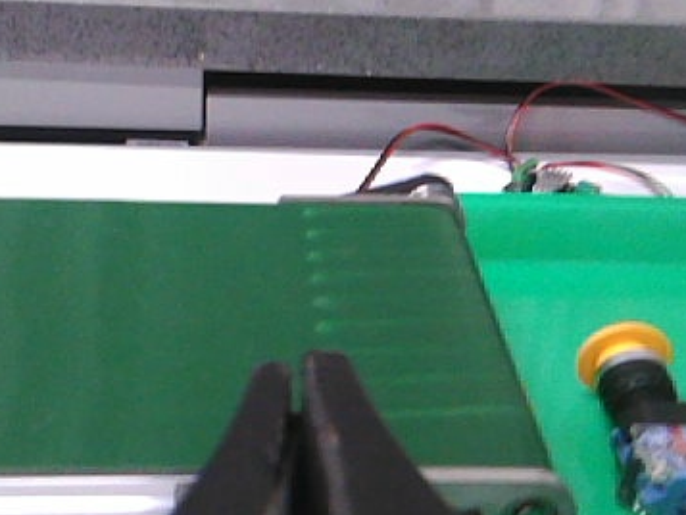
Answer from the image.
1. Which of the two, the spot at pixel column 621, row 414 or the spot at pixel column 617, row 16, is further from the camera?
the spot at pixel column 617, row 16
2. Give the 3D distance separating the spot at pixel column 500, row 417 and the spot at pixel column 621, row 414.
approx. 9.5 centimetres
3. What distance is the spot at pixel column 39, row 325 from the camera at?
approx. 32.0 centimetres
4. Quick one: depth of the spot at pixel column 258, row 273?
approx. 35.6 centimetres
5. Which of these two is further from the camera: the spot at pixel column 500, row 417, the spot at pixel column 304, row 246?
the spot at pixel column 304, row 246
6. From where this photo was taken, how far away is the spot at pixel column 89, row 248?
approx. 36.0 centimetres
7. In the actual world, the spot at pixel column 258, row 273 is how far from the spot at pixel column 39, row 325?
approx. 8.2 centimetres
